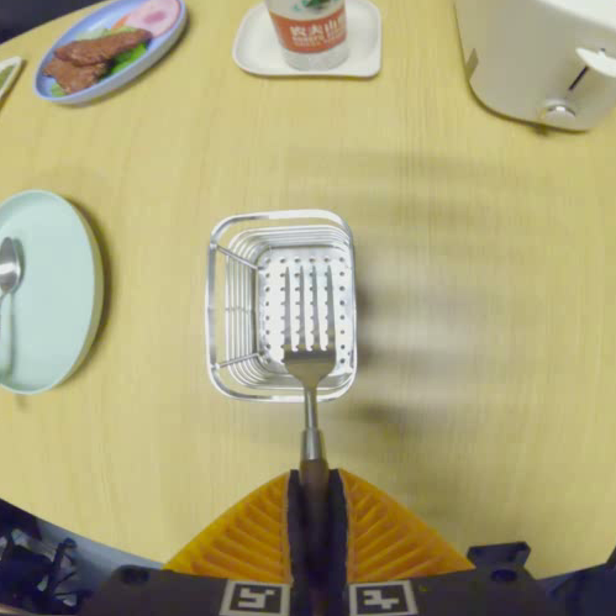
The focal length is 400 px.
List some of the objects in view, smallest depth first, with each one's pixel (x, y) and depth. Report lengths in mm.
1. silver wire basket: [262, 267]; 277 mm
2. cooked meat: [80, 52]; 294 mm
3. cooked meat: [72, 78]; 301 mm

